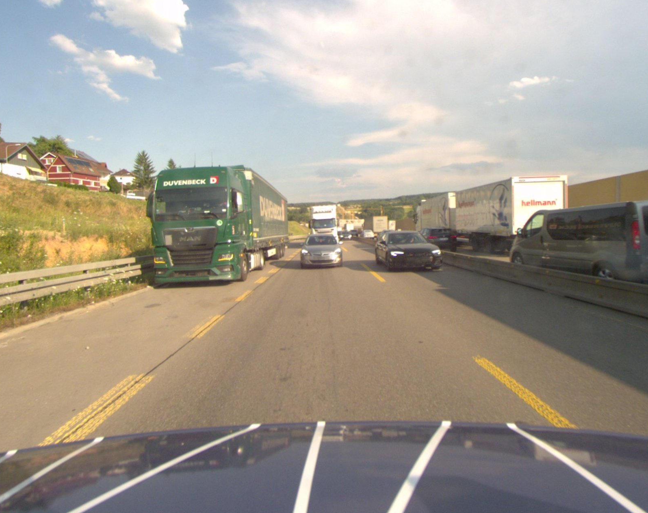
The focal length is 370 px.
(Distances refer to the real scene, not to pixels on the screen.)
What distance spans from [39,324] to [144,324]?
1.95m

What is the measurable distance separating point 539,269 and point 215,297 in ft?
28.8

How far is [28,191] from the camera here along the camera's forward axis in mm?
39055

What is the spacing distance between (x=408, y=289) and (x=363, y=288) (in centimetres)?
123

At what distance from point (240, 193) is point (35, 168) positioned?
8083cm

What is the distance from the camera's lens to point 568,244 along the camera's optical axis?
877 cm

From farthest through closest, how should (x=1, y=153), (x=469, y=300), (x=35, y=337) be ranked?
1. (x=1, y=153)
2. (x=469, y=300)
3. (x=35, y=337)

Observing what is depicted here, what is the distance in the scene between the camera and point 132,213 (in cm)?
6288

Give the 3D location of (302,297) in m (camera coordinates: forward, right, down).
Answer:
(9.43, -0.53, 1.03)

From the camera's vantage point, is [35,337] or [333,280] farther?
[333,280]

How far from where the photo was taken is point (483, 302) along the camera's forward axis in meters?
8.01

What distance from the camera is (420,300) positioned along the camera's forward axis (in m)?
8.46

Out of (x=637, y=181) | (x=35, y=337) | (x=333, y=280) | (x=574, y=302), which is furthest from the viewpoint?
(x=637, y=181)

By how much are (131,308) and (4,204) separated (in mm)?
33822

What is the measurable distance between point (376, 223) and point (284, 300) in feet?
188

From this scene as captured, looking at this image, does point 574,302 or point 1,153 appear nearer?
point 574,302

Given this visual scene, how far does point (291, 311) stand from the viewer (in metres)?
7.88

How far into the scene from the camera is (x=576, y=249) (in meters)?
8.46

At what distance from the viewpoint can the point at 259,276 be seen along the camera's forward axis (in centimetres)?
1412

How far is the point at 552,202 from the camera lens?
1682 centimetres

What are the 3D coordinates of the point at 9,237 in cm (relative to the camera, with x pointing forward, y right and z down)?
(1133, -970, -59)

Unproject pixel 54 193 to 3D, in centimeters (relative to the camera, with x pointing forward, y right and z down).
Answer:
(4223, -3116, -733)
